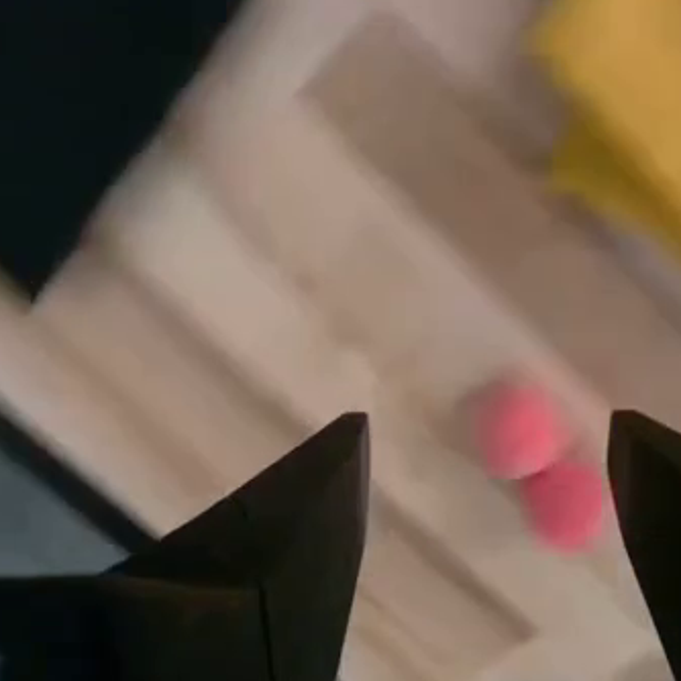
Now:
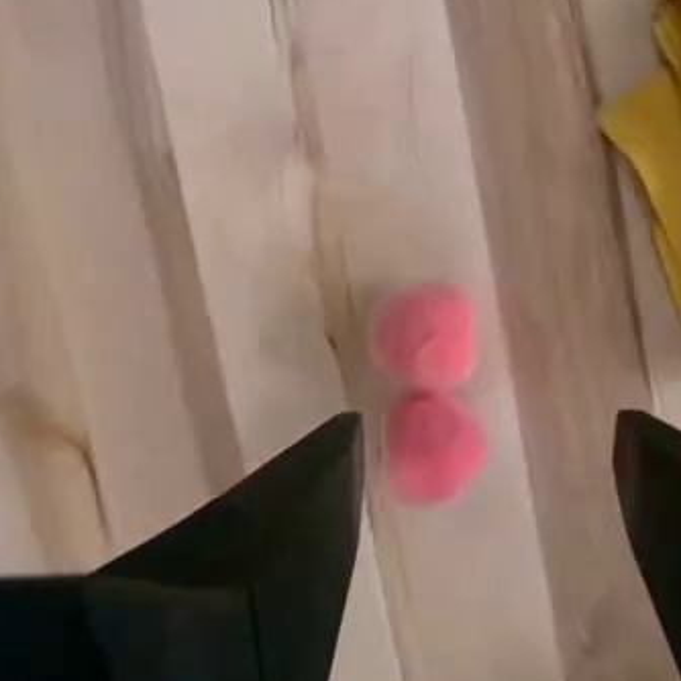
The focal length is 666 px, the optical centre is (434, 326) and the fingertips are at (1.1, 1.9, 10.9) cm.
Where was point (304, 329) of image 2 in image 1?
[433, 454]
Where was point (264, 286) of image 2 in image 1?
[387, 441]
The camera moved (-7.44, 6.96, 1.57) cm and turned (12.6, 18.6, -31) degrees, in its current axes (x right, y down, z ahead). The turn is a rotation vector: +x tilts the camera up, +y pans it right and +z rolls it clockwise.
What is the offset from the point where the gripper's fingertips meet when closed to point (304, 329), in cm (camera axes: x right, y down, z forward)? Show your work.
In image 1: (433, 454)
Lens distortion: small
With the camera's turn undone = (433, 454) rotated by (-12.6, -18.6, 31) degrees = (90, 540)
Parallax in x = 90 − 304 = -214 px
Pixels from centre = 90 − 434 = -344 px
Depth = (focal length × move right − pixels from centre × move ahead) / parallax = (666 × (-7.44) − (-344) × 1.57) / (-214) = (-4955.04 − (-540.08)) / (-214) = -4414.96 / (-214) = 20.6 cm
Right of the camera = (x − centre x) × depth / focal length = (304 − 434) × 20.6 / 666 = -4.0 cm
Down from the camera = (y − centre y) × depth / focal length = (329 − 326) × 20.6 / 666 = 0.1 cm
From the fingertips = (right, down, depth) − fingertips = (-4.0, 0.1, 20.6) − (1.1, 1.9, 10.9) = (-5.1, -1.8, 9.7) cm
Between the fingers? no
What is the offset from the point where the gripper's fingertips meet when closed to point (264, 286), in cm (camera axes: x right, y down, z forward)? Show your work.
In image 1: (387, 441)
Lens distortion: small
With the camera's turn undone = (387, 441) rotated by (-12.6, -18.6, 31) degrees = (49, 501)
Parallax in x = 49 − 264 = -215 px
Pixels from centre = 49 − 434 = -385 px
Depth = (focal length × move right − pixels from centre × move ahead) / parallax = (666 × (-7.44) − (-385) × 1.57) / (-215) = (-4955.04 − (-604.45)) / (-215) = -4350.59 / (-215) = 20.2 cm
Right of the camera = (x − centre x) × depth / focal length = (264 − 434) × 20.2 / 666 = -5.2 cm
Down from the camera = (y − centre y) × depth / focal length = (286 − 326) × 20.2 / 666 = -1.2 cm
From the fingertips = (right, down, depth) − fingertips = (-5.2, -1.2, 20.2) − (1.1, 1.9, 10.9) = (-6.3, -3.1, 9.3) cm
Between the fingers? no
